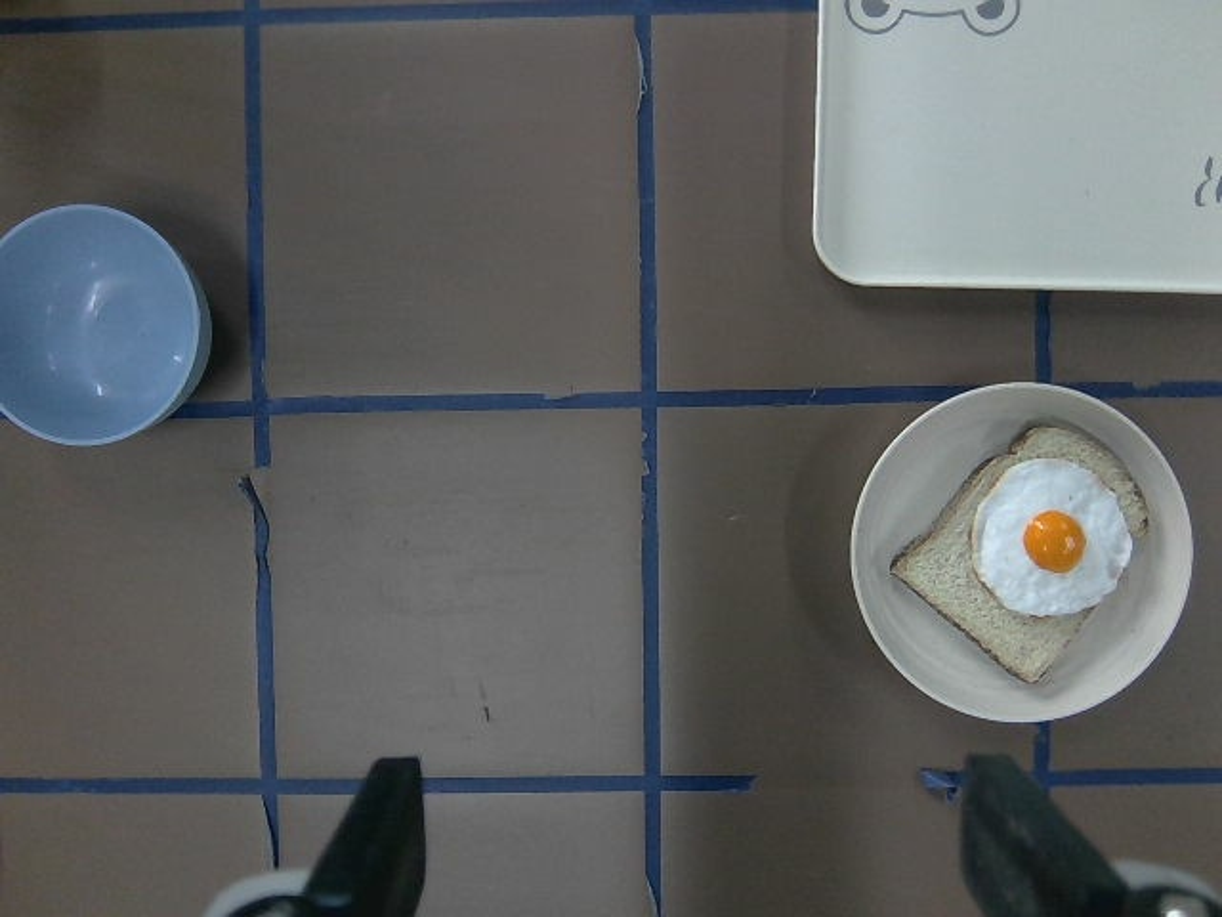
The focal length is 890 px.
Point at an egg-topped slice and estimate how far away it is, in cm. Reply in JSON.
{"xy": [1051, 533], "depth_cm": 50.8}
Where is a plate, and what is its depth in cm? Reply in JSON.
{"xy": [969, 428], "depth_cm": 52.8}
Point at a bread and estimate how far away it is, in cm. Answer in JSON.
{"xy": [936, 568], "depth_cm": 52.1}
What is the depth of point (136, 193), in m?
0.54
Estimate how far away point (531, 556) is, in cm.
54.6
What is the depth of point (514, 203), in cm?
54.0
